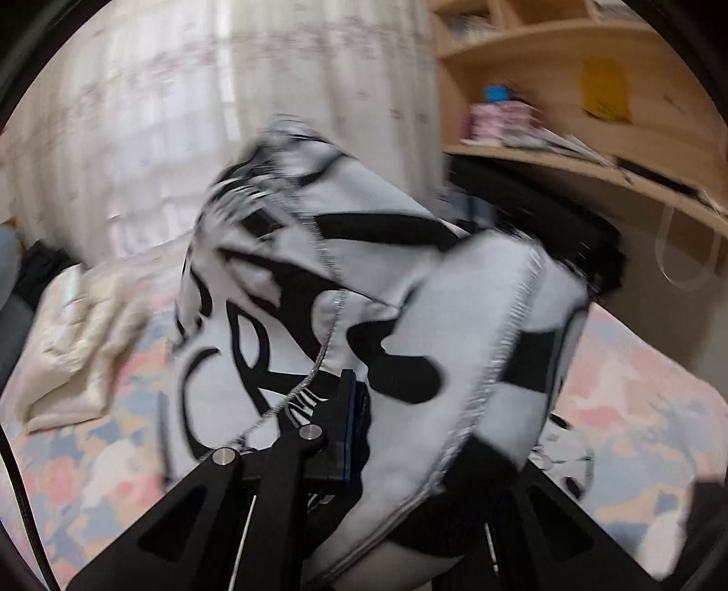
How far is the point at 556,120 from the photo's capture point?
0.71m

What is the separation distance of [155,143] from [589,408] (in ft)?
5.03

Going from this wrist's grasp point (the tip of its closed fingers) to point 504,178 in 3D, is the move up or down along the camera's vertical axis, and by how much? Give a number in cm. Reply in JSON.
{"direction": "up", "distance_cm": 49.0}

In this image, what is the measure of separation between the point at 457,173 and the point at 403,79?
50.4 centimetres

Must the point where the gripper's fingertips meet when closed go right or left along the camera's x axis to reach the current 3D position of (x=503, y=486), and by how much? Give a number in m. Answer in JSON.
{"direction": "right", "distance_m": 0.038}

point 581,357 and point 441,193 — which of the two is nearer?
point 581,357

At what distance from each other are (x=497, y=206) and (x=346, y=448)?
41.14 inches

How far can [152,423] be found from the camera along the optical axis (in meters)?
0.27

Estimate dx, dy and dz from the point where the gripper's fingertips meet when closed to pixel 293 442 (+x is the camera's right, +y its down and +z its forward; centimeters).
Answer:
(-2.0, 0.6, -5.5)

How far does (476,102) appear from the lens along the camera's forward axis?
37.31 inches

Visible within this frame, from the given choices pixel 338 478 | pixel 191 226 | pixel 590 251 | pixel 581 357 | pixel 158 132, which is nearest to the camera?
pixel 338 478

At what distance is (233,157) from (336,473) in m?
1.29

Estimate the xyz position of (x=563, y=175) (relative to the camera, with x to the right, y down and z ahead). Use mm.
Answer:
(699, -450, 700)

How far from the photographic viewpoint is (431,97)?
1.02 metres

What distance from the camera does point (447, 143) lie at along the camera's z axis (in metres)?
1.08

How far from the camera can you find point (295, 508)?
0.05m

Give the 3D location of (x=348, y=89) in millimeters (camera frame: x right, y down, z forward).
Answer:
(-53, -913, 922)

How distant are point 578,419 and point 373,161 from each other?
1.20 m

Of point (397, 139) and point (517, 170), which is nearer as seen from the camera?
point (517, 170)

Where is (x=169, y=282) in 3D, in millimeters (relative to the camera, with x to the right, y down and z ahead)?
(-509, -62, 620)

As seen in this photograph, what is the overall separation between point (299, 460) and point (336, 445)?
0.56 inches

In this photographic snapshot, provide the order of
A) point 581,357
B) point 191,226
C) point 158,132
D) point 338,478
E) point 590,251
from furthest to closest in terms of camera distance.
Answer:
point 191,226
point 158,132
point 590,251
point 581,357
point 338,478

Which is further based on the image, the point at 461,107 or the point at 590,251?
the point at 461,107

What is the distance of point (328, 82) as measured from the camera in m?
0.94

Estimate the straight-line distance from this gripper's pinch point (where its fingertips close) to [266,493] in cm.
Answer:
8.0

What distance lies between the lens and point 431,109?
1051 millimetres

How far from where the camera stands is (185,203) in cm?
103.4
